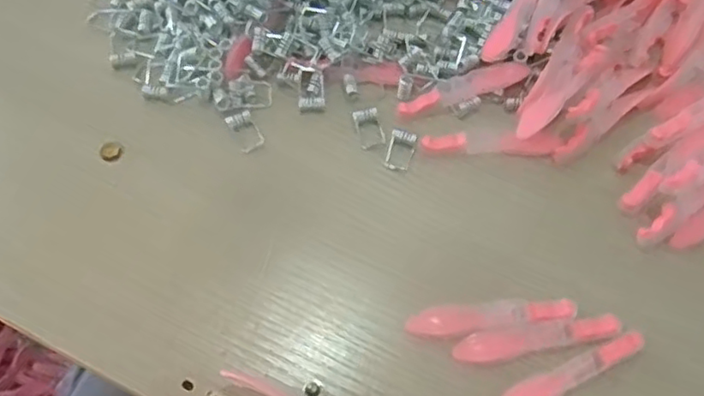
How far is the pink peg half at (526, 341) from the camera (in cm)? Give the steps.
Edge pixels: (451, 353), (621, 324)
Actual size ~ 7.9 cm
Apparent size = sqrt((621 - 451)**2 + (353 - 324)**2) = 172 px
Focal length ~ 650 px
Distance from the camera = focal length * actual size / apparent size = 650 * 7.9 / 172 = 29.9 cm
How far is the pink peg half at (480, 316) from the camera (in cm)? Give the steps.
Edge pixels: (405, 324), (577, 309)
Actual size ~ 8.0 cm
Apparent size = sqrt((577 - 405)**2 + (324 - 309)**2) = 173 px
Distance from the camera = focal length * actual size / apparent size = 650 * 8.0 / 173 = 30.1 cm
